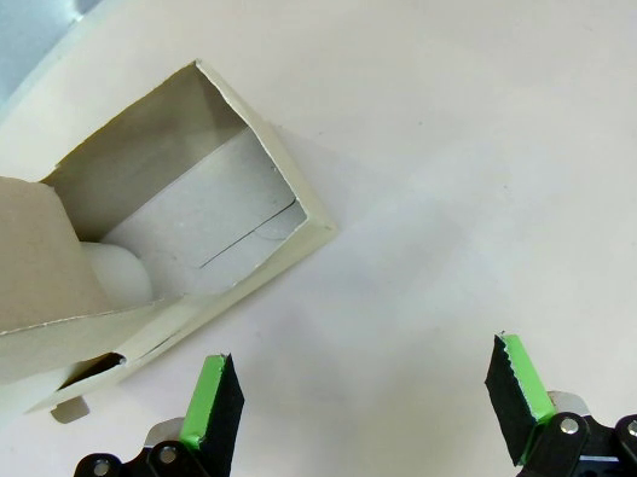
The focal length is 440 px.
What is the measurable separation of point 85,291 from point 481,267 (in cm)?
19.3

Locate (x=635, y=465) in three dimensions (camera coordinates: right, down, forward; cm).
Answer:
(6.8, 4.9, 6.8)

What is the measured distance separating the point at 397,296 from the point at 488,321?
53mm

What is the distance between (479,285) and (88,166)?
0.21 meters

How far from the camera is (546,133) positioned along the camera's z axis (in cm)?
22.5

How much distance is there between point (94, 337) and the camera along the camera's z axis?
0.15 metres

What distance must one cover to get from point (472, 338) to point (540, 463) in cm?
15.7

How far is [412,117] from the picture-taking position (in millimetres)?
240

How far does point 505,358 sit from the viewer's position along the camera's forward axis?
11.4 centimetres

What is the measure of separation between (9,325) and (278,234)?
163 millimetres

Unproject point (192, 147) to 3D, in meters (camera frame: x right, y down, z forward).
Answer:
(-0.071, -0.051, 0.237)

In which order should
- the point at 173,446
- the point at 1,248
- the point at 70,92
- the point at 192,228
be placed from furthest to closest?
the point at 70,92 → the point at 192,228 → the point at 1,248 → the point at 173,446

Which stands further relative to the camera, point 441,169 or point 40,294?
point 441,169

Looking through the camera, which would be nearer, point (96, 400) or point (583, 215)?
point (583, 215)

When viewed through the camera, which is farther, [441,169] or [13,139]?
[13,139]

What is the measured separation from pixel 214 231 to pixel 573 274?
209mm

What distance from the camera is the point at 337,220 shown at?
0.24 meters

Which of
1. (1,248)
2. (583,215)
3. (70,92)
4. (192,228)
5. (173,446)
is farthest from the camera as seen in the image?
(70,92)

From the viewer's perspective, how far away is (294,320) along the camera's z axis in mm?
243

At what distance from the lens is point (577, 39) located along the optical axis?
0.23 m

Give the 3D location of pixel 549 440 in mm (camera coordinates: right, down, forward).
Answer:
(49, 44, 79)

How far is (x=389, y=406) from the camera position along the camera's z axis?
23.0 cm

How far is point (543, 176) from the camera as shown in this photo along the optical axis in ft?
0.74
